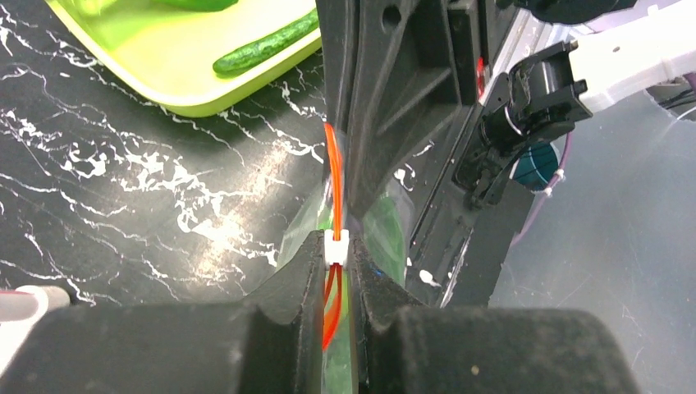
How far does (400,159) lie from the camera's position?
16.6cm

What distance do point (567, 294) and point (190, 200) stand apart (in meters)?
0.485

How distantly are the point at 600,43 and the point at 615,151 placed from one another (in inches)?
10.90

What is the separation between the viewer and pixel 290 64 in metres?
0.419

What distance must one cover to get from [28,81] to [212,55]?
7.75 inches

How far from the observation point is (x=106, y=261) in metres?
0.357

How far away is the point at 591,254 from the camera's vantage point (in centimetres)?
48.5

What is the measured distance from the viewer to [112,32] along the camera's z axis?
412mm

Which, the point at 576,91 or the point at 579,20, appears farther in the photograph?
the point at 576,91

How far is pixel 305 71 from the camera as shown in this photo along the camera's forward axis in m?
0.460

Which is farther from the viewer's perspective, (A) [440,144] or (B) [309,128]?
(A) [440,144]

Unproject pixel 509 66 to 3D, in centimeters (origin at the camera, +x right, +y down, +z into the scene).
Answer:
(25.3, -20.2, 53.2)

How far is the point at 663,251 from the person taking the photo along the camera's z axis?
51.3 cm

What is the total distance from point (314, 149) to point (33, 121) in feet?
0.998

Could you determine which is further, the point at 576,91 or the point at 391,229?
the point at 576,91

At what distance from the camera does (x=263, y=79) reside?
15.78 inches

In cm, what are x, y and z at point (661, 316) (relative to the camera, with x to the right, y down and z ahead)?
(44.1, 16.0, 48.4)
